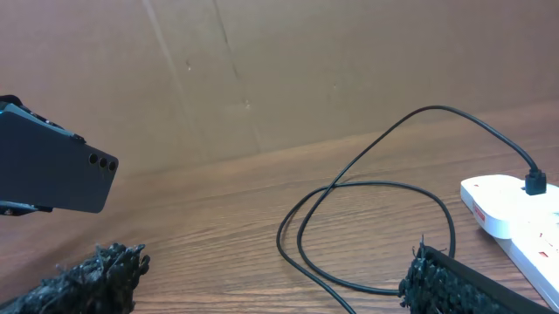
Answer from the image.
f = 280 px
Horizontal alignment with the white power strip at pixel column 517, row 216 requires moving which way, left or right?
Right.
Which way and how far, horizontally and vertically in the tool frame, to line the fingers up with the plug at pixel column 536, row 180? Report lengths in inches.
Right: 9.3 in / down: 2.2 in.
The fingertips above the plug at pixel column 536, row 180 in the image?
No.
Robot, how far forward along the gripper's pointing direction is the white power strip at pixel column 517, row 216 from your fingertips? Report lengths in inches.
About 5.5 in.
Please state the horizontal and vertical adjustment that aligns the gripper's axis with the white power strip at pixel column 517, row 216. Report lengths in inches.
Right: 8.6 in / down: 3.4 in.
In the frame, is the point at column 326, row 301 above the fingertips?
No.
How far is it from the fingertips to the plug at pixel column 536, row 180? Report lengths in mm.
About 286 mm.
